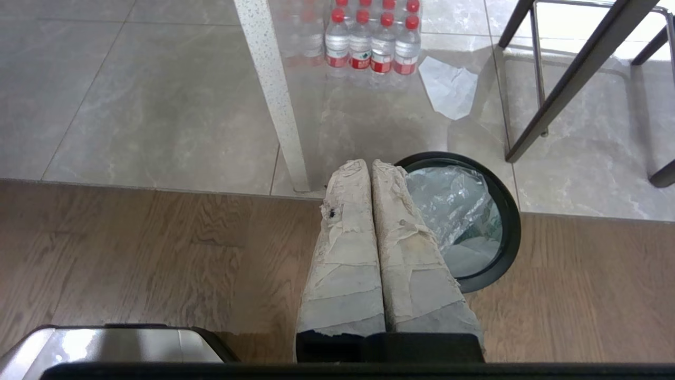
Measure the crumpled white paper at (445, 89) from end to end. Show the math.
True size ≈ 15.8 cm
Edge pixels: (422, 82), (473, 98)
Size in pixels = sqrt((473 - 422)^2 + (98 - 82)^2) = 53 px
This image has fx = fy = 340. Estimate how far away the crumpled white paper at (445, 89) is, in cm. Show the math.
Depth = focal length * true size / size in pixels = 340 * 15.8 / 53 = 101.4 cm
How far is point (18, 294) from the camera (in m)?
0.761
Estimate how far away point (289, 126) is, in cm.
60.3
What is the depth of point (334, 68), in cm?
98.2
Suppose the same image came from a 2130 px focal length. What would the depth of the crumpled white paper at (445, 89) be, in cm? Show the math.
Depth = focal length * true size / size in pixels = 2130 * 15.8 / 53 = 635.0 cm
